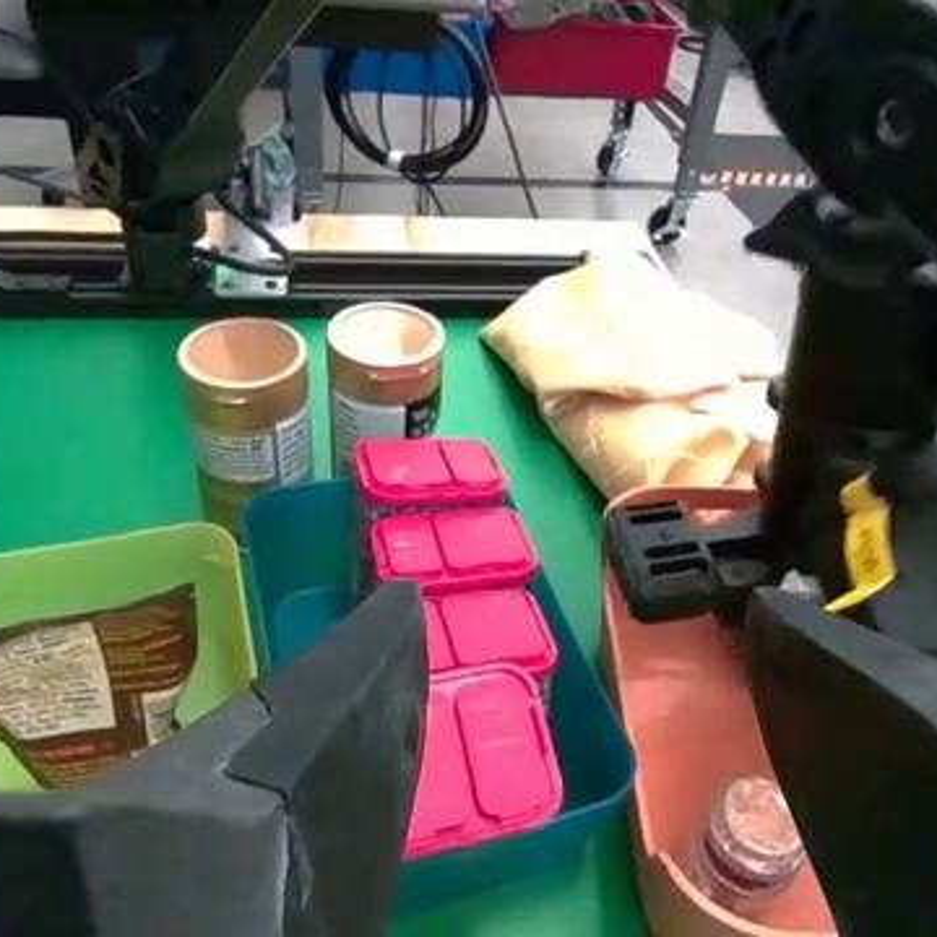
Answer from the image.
After a 90-degree clockwise rotation of the image, is the brown packet at pixel [66, 680] positioned above or below the toppled jar?
(A) above
(B) below
Answer:
A
After a horizontal flip of the picture, which one should I tell a viewer is the rightmost, the toppled jar or the brown packet at pixel [66, 680]?
(A) the brown packet
(B) the toppled jar
Answer:
A
If the picture were flipped upside down, would the toppled jar be below the brown packet at pixel [66, 680]?
(A) yes
(B) no
Answer:
B
